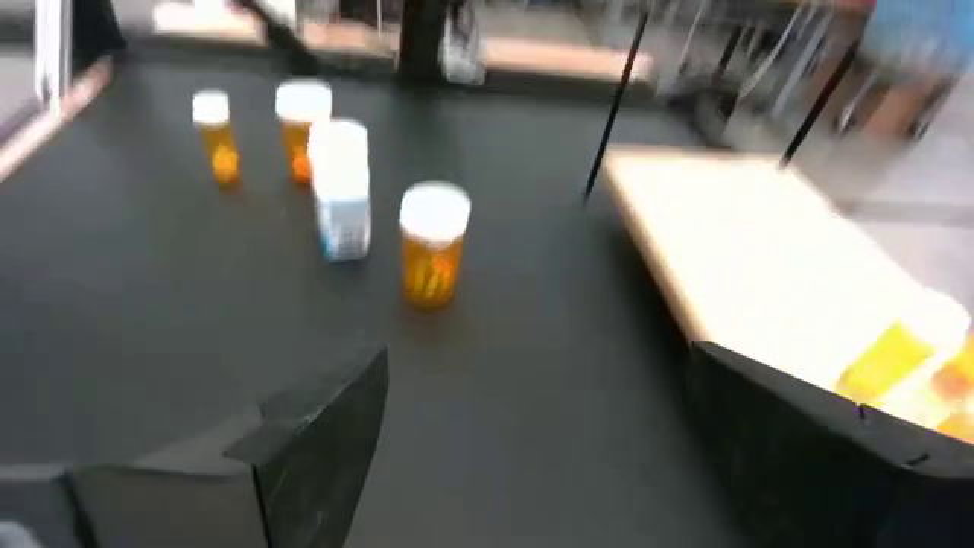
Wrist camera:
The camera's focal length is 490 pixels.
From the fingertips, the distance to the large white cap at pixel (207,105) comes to 398 millimetres.
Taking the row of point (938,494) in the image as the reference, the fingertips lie above it.
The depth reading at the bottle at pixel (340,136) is 341 millimetres.
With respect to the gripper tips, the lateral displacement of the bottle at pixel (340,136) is 115 millimetres left.
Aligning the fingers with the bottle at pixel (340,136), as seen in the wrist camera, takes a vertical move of 27 millimetres up.
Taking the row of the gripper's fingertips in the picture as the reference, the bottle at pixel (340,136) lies above it.
